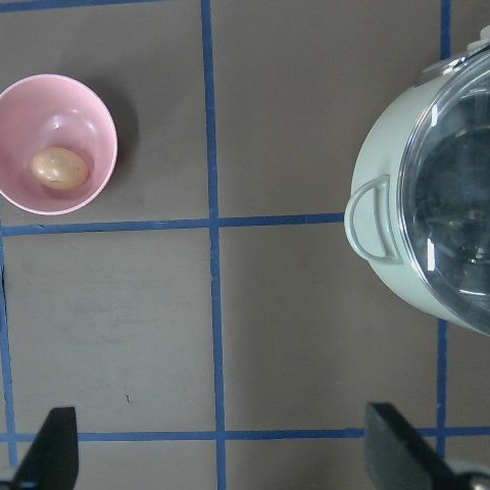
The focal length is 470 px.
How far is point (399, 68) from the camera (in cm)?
48.4
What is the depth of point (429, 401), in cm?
51.0
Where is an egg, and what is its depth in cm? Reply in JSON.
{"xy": [60, 170], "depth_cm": 47.4}
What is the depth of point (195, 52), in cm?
49.6
